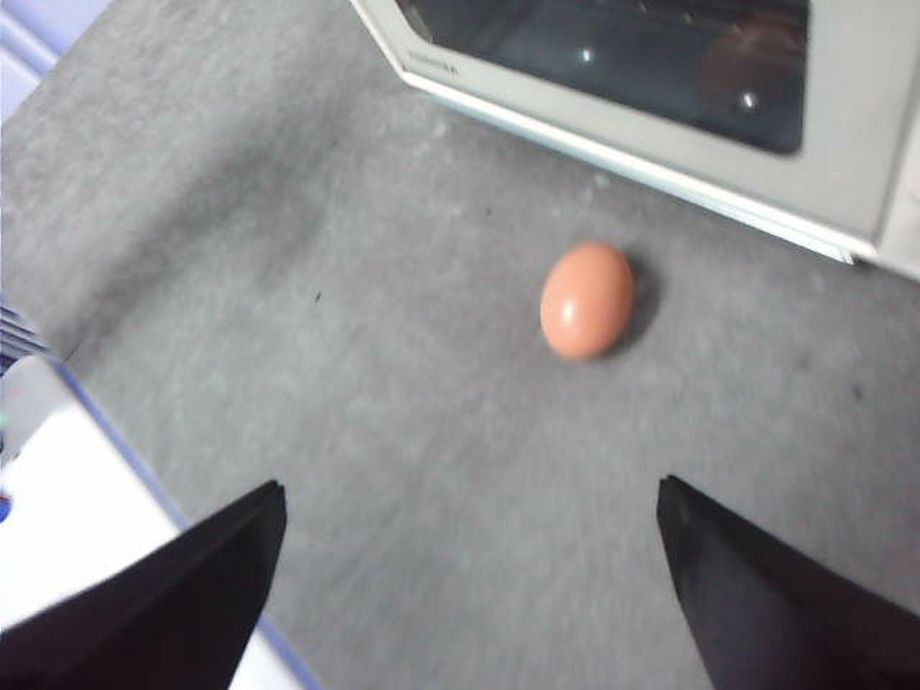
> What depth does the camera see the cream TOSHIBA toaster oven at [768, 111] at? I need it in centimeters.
24.8 cm
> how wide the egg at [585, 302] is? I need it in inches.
1.7 in
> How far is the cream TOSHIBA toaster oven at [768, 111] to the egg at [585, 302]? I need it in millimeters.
108 mm
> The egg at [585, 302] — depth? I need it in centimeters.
30.6 cm
